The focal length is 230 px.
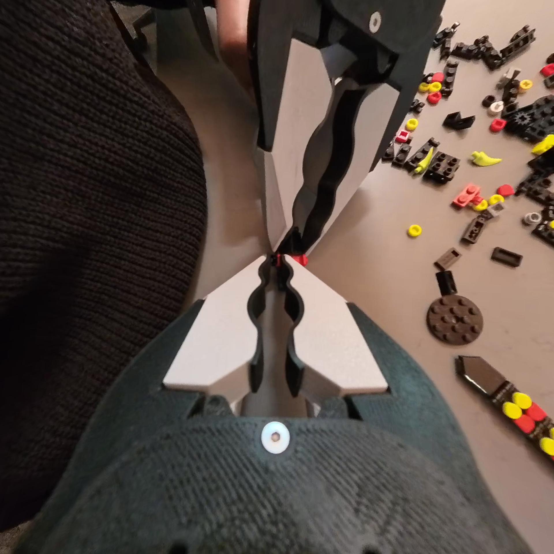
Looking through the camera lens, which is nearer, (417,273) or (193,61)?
(417,273)

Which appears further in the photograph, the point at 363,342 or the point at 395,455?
the point at 363,342

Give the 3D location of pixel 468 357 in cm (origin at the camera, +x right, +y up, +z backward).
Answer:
(11.8, -4.9, -14.3)

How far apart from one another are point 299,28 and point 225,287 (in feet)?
0.346

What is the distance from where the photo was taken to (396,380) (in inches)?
2.58

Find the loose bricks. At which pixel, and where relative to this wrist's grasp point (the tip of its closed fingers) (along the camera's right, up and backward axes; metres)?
[485,160], offset (0.148, 0.068, -0.012)

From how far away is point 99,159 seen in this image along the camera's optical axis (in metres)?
0.125

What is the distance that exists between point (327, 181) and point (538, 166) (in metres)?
0.153

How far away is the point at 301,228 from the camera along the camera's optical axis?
17.7cm

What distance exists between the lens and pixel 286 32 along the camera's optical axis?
88 mm

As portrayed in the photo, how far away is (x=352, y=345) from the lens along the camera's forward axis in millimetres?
76

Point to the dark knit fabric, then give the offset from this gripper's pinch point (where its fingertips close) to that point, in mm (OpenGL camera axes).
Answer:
(90, 179), offset (-100, 38, 28)

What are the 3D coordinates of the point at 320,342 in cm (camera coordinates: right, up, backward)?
(1.4, -2.2, -7.7)

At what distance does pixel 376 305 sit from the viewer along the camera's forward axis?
0.160m

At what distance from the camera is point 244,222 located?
180 millimetres

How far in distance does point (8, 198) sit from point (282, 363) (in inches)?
6.40

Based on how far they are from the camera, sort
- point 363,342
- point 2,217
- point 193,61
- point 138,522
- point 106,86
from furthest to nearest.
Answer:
point 193,61, point 106,86, point 2,217, point 363,342, point 138,522

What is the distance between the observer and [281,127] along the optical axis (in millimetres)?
106

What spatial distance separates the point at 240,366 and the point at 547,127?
0.260m
